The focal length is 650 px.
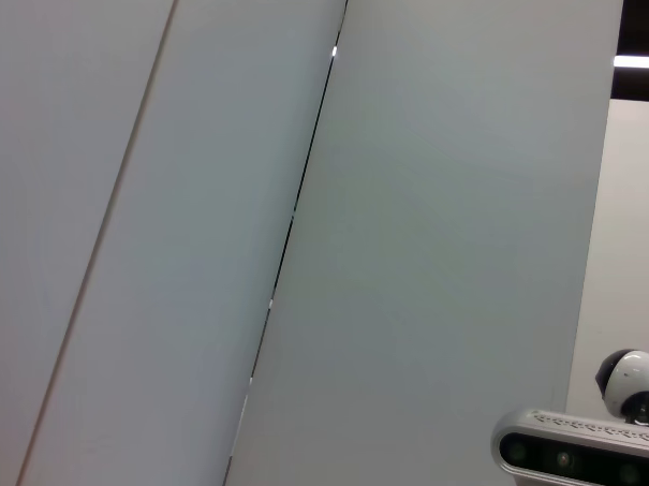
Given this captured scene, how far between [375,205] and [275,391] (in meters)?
0.286

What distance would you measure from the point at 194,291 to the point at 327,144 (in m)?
0.350

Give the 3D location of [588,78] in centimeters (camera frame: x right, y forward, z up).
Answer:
(34.3, 86.1, 21.4)

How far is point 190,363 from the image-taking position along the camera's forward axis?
0.717 m

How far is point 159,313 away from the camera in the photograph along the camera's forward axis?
0.640 metres

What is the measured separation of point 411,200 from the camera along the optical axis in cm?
88.8

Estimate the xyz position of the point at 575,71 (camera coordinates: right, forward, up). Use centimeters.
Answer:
(33.0, 86.9, 22.6)

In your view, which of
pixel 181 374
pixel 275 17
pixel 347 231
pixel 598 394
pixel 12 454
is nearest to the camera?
pixel 12 454

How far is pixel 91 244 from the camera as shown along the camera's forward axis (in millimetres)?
530

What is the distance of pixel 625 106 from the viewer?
2909 mm

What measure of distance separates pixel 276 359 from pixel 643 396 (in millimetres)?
1484

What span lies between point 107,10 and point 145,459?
0.427 meters

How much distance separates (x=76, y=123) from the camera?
495 millimetres

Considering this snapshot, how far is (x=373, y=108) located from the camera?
0.945m

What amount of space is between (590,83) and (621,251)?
199.8 cm

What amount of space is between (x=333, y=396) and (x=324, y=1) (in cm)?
55.5

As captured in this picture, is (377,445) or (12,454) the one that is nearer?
(12,454)

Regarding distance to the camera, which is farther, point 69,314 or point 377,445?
point 377,445

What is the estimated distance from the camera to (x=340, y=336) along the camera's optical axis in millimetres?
867

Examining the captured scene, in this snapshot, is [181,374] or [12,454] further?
[181,374]

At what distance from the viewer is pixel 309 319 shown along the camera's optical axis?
886 millimetres

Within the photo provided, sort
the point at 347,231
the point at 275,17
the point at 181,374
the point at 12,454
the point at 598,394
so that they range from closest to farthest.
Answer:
the point at 12,454
the point at 181,374
the point at 275,17
the point at 347,231
the point at 598,394

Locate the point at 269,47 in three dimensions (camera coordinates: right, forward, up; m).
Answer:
(-0.066, 0.792, 0.236)
